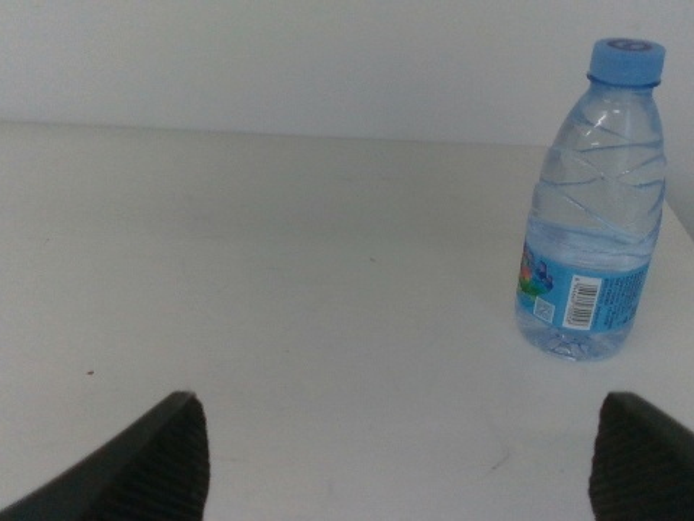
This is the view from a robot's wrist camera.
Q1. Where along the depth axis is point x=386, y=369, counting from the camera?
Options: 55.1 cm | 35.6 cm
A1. 35.6 cm

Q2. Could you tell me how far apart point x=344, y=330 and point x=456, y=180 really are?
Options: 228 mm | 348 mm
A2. 228 mm

